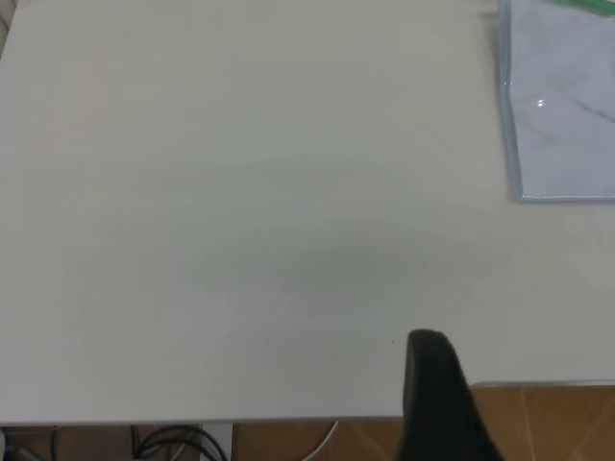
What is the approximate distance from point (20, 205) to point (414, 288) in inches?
14.08

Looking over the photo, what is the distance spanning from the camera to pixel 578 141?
556 mm

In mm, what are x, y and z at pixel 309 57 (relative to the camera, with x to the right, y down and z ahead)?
(-4, -185, 605)

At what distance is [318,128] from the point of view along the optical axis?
0.57 m

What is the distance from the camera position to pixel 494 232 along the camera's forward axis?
1.704 ft

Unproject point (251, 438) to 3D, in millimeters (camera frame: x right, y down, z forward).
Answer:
(-121, 389, 1142)

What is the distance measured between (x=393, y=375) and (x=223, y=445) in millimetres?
733

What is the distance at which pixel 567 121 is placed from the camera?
0.57 metres

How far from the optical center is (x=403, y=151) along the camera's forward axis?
0.56m

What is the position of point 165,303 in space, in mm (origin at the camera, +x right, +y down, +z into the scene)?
(-124, 56, 493)

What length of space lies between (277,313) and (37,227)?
22.8 centimetres

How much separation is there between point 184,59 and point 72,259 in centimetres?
23.5

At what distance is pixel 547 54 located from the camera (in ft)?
1.96

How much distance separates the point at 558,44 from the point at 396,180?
0.754 feet

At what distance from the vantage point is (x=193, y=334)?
481mm

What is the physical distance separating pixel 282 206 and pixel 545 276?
0.23 m

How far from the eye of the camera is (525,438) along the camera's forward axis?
1.21m

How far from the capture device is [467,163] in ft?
1.80
